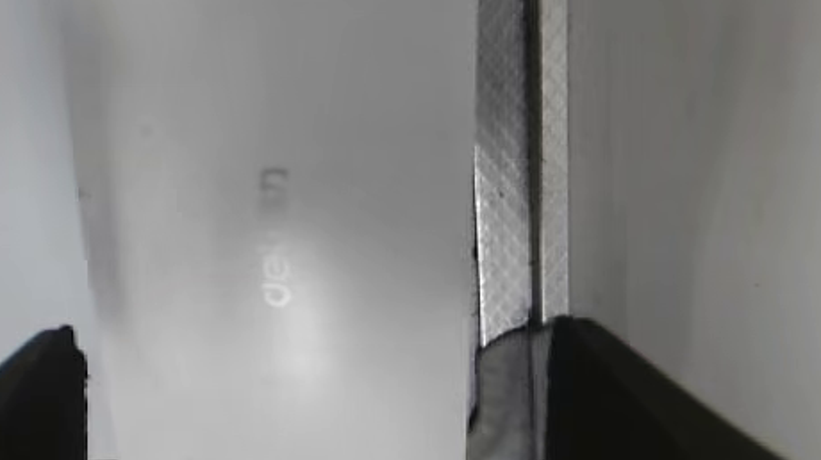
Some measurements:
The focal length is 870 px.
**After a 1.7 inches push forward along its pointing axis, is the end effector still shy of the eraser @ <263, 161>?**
no

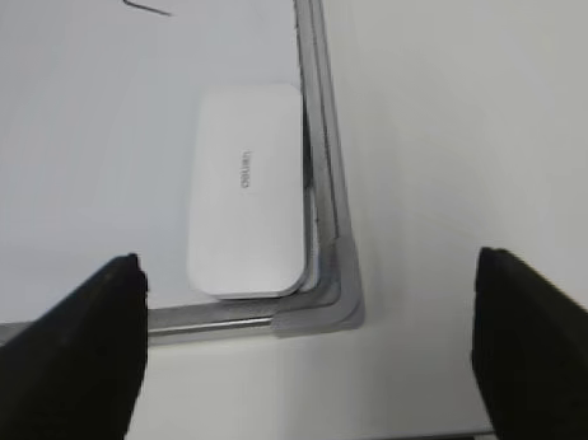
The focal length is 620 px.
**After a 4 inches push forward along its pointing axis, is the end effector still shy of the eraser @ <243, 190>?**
yes

